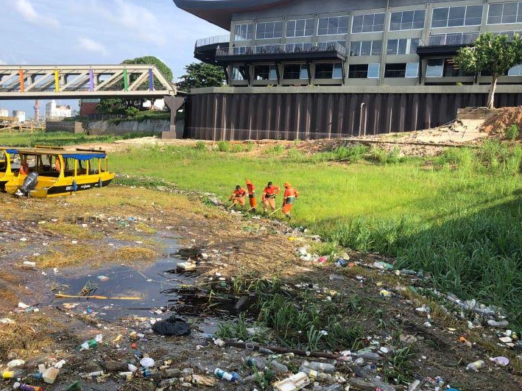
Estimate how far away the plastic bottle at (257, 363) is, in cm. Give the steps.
Endpoints: (246, 362), (266, 365)
Real span ≈ 23.2 cm
Span in pixels = √((266 − 246)² + (365 − 362)²) = 20 px
Focal length ≈ 480 px
Depth = focal length × real span ÷ span in pixels = 480 × 23.2 ÷ 20 = 556.8 cm
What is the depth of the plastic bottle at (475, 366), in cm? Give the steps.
Endpoints: (466, 369), (485, 363)
Real span ≈ 25.3 cm
Span in pixels = √((485 − 466)² + (369 − 363)²) = 20 px
Depth = focal length × real span ÷ span in pixels = 480 × 25.3 ÷ 20 = 607.2 cm
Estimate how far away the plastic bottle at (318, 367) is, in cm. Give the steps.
Endpoints: (301, 363), (335, 369)
Real span ≈ 39.3 cm
Span in pixels = √((335 − 301)² + (369 − 363)²) = 35 px
Depth = focal length × real span ÷ span in pixels = 480 × 39.3 ÷ 35 = 539.0 cm
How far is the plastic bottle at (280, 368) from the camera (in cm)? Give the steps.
Endpoints: (270, 362), (287, 372)
Real span ≈ 22.9 cm
Span in pixels = √((287 − 270)² + (372 − 362)²) = 20 px
Depth = focal length × real span ÷ span in pixels = 480 × 22.9 ÷ 20 = 549.6 cm
